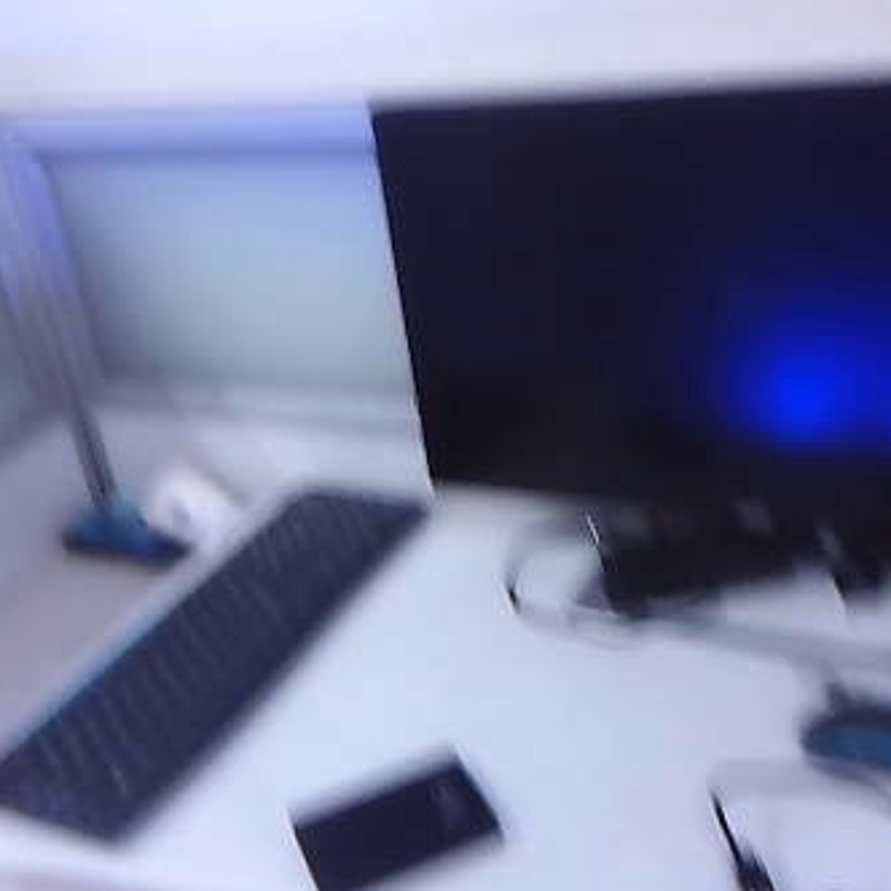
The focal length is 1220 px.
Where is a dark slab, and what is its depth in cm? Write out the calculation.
Location: (395, 827)
Edge pixels: (306, 866), (483, 795)
Span in pixels = √((483 − 306)² + (866 − 795)²) = 191 px
True span ≈ 11.9 cm
Distance from the camera = focal length × true span / span in pixels = 1220 × 11.9 / 191 = 76.0 cm
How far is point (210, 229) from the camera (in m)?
1.122
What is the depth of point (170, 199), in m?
1.124
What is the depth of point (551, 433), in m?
0.935
